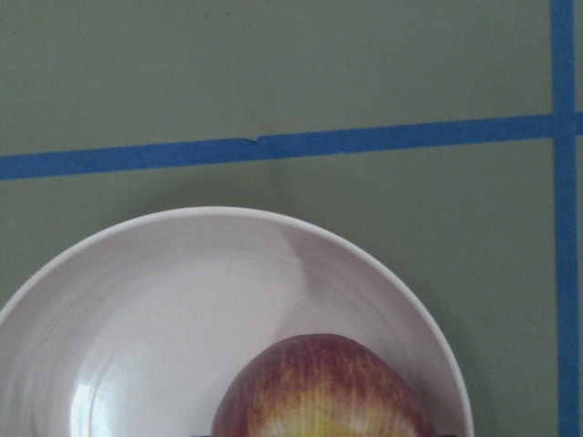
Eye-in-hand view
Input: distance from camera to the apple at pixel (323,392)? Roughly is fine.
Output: 14 centimetres
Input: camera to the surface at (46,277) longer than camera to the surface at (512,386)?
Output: No
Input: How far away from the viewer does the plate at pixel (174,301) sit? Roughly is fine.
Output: 17 centimetres
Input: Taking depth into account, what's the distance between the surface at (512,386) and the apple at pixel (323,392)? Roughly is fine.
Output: 10 centimetres
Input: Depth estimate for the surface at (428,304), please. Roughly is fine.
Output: 18 centimetres
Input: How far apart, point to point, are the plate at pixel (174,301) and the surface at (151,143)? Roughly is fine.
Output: 7 centimetres
